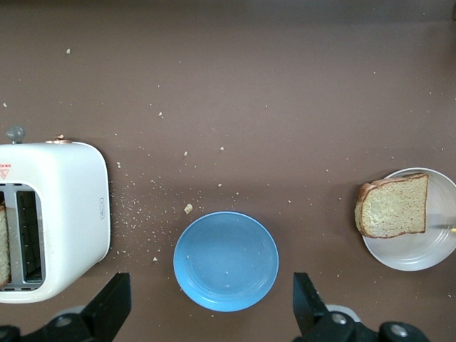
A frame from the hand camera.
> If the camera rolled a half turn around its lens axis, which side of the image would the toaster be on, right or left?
Right
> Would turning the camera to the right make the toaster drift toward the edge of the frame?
Yes
